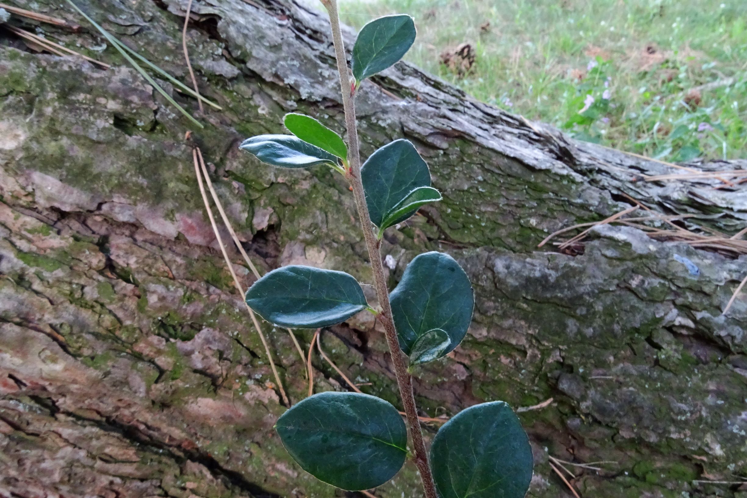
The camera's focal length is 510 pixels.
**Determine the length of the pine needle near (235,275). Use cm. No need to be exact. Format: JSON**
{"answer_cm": 10}

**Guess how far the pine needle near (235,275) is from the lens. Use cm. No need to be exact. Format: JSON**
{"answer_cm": 18}

